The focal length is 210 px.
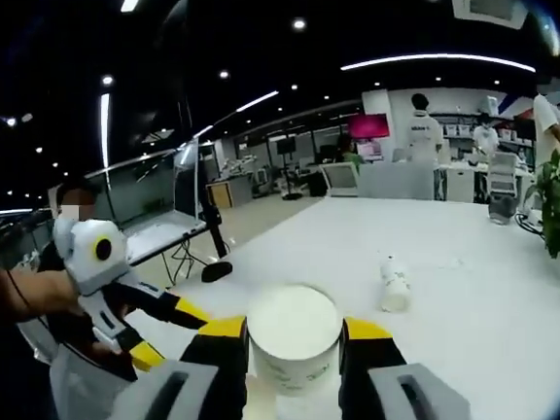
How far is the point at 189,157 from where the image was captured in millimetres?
582

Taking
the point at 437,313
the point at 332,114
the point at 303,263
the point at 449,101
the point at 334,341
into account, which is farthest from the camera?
the point at 332,114

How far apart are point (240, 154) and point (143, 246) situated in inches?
225.04

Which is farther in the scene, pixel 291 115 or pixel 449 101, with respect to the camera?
pixel 291 115

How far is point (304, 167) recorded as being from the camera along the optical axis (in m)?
5.105

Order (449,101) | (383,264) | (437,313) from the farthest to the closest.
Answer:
1. (449,101)
2. (383,264)
3. (437,313)

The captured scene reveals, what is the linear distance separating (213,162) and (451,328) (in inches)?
238.88

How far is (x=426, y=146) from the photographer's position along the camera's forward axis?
179.9 centimetres

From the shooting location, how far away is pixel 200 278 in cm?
56.7

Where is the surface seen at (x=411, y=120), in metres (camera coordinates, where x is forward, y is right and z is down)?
(1.831, 1.495, -1.065)

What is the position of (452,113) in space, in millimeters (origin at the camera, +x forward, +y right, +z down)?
(3073, 3960, -2349)

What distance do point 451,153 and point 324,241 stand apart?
486.7cm

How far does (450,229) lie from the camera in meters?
0.522

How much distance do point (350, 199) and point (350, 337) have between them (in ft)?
3.691

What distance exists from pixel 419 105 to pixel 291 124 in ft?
13.629

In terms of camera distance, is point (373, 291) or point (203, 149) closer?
point (373, 291)

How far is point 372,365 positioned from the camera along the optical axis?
56 mm

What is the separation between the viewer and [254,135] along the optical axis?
573.4 cm

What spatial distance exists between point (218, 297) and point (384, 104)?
17.371ft

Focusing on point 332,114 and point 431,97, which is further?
point 332,114

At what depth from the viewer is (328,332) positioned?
0.085m

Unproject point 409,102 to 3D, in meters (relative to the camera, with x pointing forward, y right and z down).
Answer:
(3.713, 3.086, -2.670)

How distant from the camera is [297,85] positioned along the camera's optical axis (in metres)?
3.871
